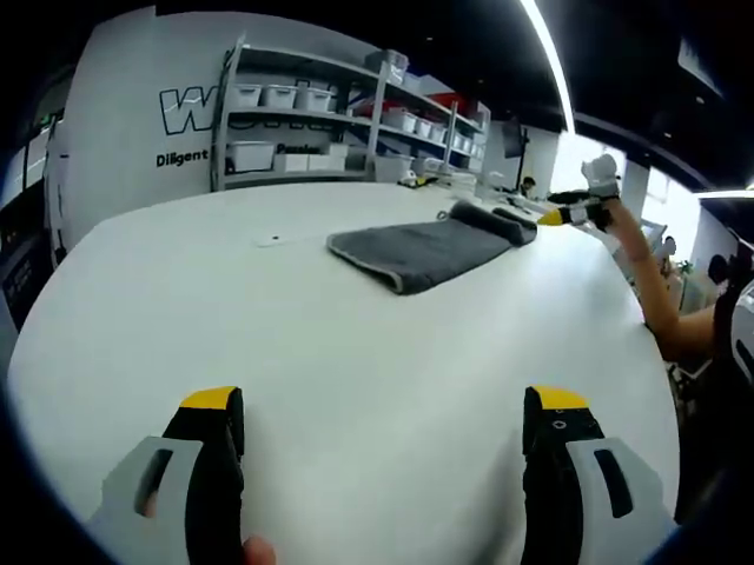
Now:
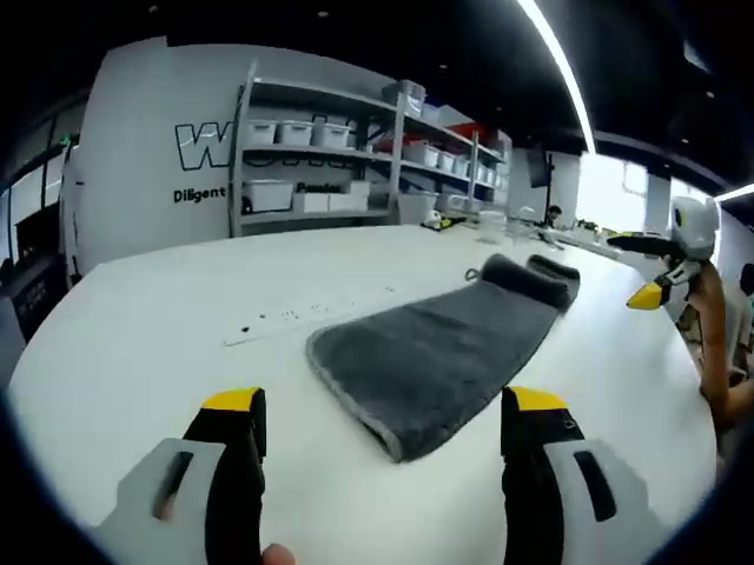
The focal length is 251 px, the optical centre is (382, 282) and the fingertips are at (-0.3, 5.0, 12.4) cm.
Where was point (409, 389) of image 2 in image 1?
[401, 261]
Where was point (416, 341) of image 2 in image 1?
[403, 242]
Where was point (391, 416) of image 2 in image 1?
[392, 267]
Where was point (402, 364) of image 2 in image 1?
[395, 250]
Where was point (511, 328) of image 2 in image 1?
[473, 245]
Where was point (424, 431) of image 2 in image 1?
[415, 275]
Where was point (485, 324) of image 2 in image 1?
[453, 241]
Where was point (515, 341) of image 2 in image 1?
[475, 251]
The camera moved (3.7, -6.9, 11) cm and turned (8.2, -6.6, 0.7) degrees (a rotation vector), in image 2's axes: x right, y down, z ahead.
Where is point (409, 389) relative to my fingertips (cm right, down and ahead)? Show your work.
In image 1: (401, 261)
Lens distortion: too large to triangulate
Estimated depth: about 18.4 cm
Right of the camera: about 2.2 cm
Down from the camera: about 8.5 cm
From the fingertips = (right, down, depth) - fingertips = (2.2, 8.5, 18.4) - (-0.3, 5.0, 12.4) = (2.5, 3.5, 6.0) cm
Would closing now pinch that exact spot? no
